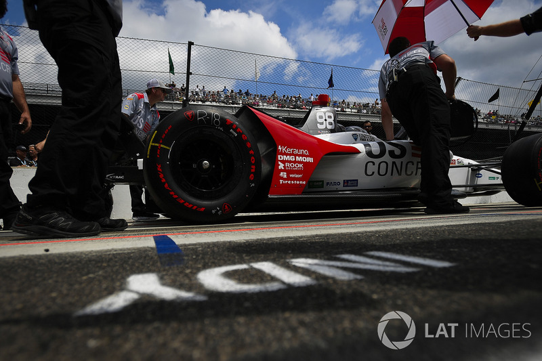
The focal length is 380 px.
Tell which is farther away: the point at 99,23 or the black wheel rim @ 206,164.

I think the black wheel rim @ 206,164.

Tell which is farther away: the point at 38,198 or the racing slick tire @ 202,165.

I think the racing slick tire @ 202,165.

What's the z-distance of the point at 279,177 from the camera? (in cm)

225.2 cm from the camera.

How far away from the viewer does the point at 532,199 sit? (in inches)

Its depth is about 104.4 in.

